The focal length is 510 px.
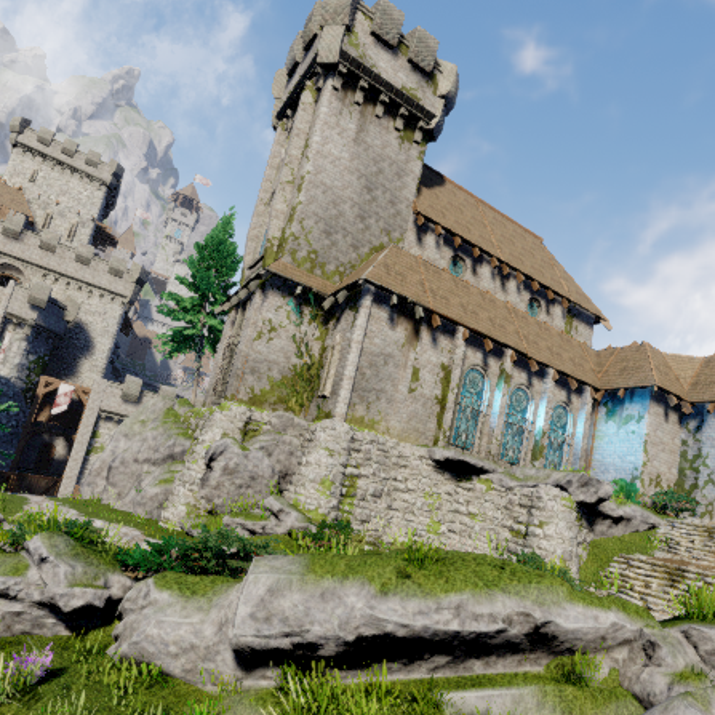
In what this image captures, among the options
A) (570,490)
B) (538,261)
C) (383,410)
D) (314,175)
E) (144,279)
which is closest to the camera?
(570,490)

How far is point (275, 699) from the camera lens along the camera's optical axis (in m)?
7.99

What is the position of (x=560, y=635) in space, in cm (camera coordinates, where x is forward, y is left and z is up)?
(801, -336, -460)

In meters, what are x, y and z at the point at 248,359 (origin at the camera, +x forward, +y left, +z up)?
(21.39, 4.51, -0.14)

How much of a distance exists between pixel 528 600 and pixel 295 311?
54.3 ft

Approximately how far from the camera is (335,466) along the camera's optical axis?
59.2ft

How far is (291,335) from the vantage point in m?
22.4

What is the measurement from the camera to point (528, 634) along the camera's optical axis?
7.97m

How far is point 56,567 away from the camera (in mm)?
9703

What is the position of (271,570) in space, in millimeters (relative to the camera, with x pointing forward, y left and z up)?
(8948, 1561, -3864)

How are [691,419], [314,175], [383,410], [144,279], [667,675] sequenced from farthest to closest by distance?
[144,279] → [691,419] → [314,175] → [383,410] → [667,675]

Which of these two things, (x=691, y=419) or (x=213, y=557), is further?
(x=691, y=419)

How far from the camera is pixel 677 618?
28.9ft

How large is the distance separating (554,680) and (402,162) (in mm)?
24116

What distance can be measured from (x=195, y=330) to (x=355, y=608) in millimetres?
24636

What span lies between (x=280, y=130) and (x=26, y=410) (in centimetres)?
3457

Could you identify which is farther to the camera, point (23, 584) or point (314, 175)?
point (314, 175)

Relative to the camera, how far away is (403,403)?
21198 mm

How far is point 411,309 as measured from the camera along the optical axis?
72.3ft

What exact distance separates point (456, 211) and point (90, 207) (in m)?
52.1

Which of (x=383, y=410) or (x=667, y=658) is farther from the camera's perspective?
(x=383, y=410)

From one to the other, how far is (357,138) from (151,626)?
22.8m

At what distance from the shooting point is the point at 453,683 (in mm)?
7899
